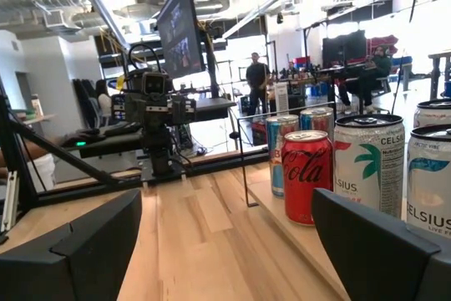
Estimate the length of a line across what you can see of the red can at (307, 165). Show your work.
Real span ≈ 12.6 cm
Opposite edges: (306, 130), (309, 224)
Span in the image = √((309 - 306)² + (224 - 130)²) = 94 px
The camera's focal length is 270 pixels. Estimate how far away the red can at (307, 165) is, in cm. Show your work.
Distance from the camera = focal length × real span / span in the image = 270 × 12.6 / 94 = 36.2 cm
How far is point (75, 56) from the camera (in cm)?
472.8
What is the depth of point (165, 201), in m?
0.633
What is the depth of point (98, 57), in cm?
486.1
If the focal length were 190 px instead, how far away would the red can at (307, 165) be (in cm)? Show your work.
Distance from the camera = focal length × real span / span in the image = 190 × 12.6 / 94 = 25.5 cm
